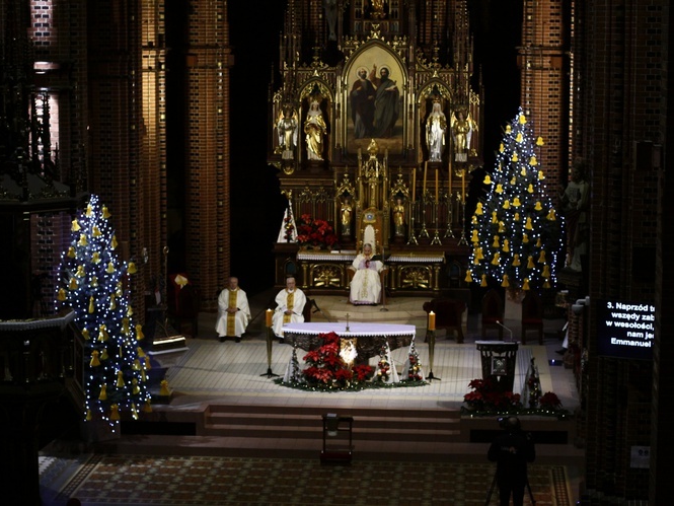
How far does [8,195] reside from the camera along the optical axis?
64.9 feet

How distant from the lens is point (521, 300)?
30483 millimetres

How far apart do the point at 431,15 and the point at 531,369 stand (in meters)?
11.8

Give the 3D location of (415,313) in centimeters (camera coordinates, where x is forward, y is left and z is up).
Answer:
(3111, -146, -114)

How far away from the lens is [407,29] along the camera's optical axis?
1308 inches

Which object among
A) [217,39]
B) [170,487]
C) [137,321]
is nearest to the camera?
[170,487]

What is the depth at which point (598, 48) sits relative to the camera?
20.1 m

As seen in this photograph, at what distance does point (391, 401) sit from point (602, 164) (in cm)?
650

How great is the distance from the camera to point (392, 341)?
1030 inches

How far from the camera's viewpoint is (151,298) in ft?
91.6

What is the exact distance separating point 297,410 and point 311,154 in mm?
9874

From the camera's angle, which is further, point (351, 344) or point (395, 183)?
point (395, 183)

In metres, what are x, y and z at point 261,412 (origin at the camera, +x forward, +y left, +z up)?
(24.84, 1.12, -2.38)

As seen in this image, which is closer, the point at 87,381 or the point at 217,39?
the point at 87,381

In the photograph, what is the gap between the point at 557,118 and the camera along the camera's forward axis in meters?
31.6

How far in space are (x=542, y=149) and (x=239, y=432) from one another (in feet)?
32.8

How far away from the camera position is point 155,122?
29704 millimetres

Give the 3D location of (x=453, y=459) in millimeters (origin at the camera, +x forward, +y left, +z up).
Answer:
(23453, -1644, -2916)

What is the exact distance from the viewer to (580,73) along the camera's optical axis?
26046mm

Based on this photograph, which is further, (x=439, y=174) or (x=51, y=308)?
(x=439, y=174)

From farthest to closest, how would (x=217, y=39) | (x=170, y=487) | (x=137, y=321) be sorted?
1. (x=217, y=39)
2. (x=137, y=321)
3. (x=170, y=487)

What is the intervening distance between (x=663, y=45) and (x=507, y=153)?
1614cm

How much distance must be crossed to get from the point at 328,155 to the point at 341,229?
1.56 m
